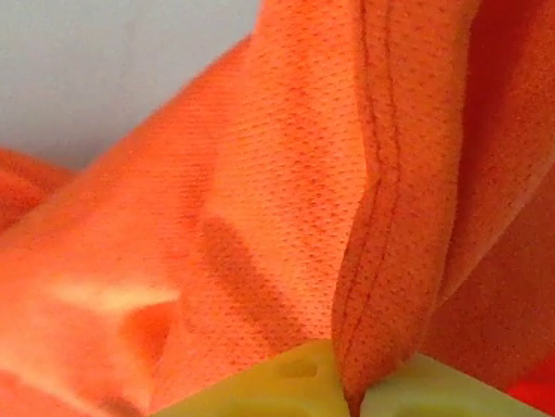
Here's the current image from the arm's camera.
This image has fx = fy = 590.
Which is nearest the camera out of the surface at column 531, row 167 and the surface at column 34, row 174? The surface at column 531, row 167.
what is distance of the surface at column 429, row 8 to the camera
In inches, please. 3.1 inches.
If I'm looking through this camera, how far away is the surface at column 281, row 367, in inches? 3.3 inches.
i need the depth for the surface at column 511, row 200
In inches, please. 3.5 inches.
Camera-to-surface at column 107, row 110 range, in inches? 11.1 inches.
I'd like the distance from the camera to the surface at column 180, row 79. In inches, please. 10.3 inches.
